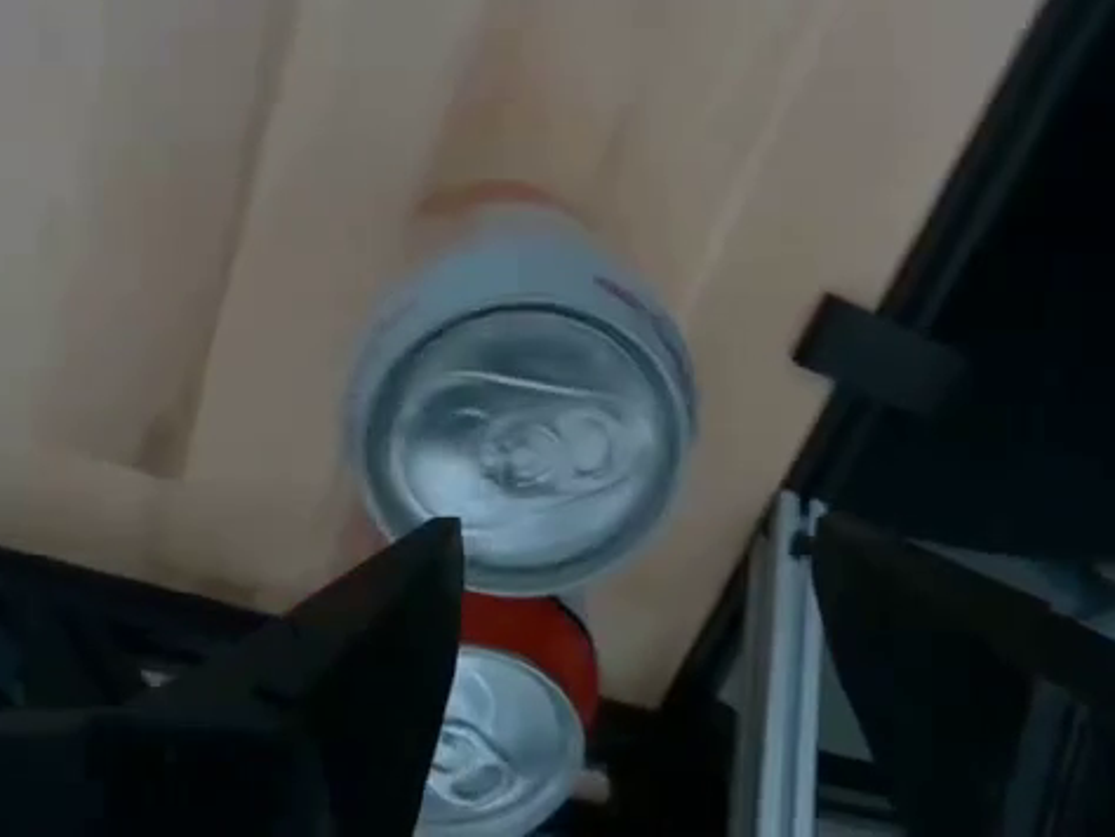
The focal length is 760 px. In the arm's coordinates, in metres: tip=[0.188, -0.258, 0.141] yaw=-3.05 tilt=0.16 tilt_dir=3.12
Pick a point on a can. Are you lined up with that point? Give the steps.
Can: at (521, 398)
Going straight down, the gripper lands at: (599, 485)
Gap right in the image ≈ -0.014 m
Gap up in the image ≈ 0.016 m
Image right, in the arm's axes = (cos(yaw), sin(yaw)) = (cos(-3.05), sin(-3.05)) = (-0.996, -0.091)
Image up, in the arm's axes = (-sin(yaw), cos(yaw)) = (0.091, -0.996)
Move = gap right × image right + gap up × image up = -0.014 × (-0.996, -0.091) + 0.016 × (0.091, -0.996) = (0.015, -0.015) m
Goal = tip + move = (0.188, -0.258) + (0.015, -0.015) = (0.203, -0.273) m
Length of the move = √(0.015² + (-0.015)²) = 0.021 m
Lined up (within 0.02 m)? 0.021 ≥ 0.02, so no
